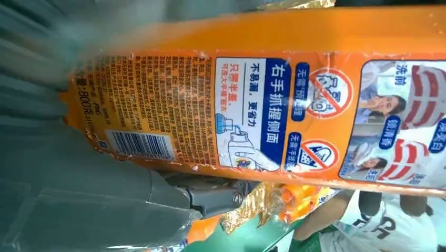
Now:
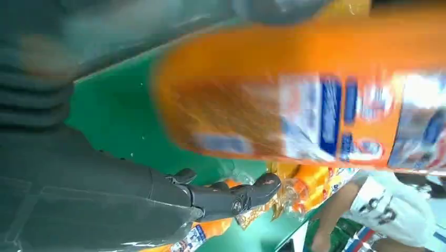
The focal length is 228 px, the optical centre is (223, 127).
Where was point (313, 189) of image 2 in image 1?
[300, 200]
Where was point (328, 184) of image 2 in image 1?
[315, 196]
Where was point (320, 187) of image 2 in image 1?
[307, 198]
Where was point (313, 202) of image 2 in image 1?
[300, 213]
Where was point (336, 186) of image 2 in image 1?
[323, 198]
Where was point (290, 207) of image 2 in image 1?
[276, 216]
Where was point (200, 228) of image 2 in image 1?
hidden
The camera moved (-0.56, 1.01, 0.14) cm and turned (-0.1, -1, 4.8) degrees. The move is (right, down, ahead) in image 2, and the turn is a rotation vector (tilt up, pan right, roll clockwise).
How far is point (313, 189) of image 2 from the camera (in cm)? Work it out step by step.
Match in image 1: (300, 200)
Lens distortion: small
Without the rotation = (300, 200) rotated by (0.1, 1, -4.8) degrees = (310, 193)
Parallax in y = 193 − 189 = 4 px, too small to triangulate
Depth ≈ 50.5 cm
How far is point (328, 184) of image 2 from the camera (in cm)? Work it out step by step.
Match in image 1: (315, 196)
Lens distortion: small
Without the rotation = (315, 196) rotated by (0.1, 1, -4.8) degrees = (325, 188)
Parallax in y = 188 − 184 = 4 px, too small to triangulate
Depth ≈ 57.7 cm
